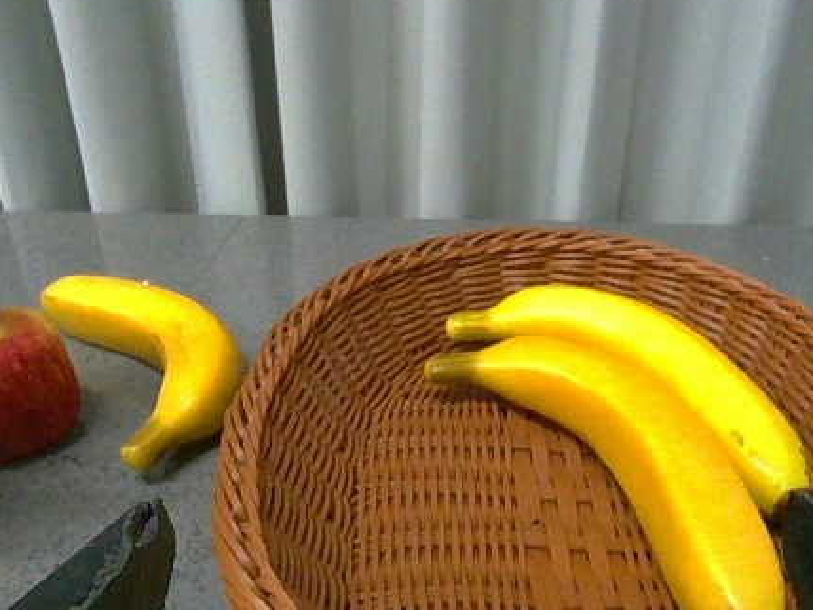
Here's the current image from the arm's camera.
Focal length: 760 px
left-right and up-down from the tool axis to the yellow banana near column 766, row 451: 5.4 inches right, then 4.4 inches down
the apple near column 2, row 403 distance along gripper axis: 7.9 inches
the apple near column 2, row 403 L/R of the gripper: left
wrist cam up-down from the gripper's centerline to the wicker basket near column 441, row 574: 5.7 inches down
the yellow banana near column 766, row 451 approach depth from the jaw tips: 6.2 inches
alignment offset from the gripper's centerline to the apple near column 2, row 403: 7.2 inches left, then 4.7 inches down
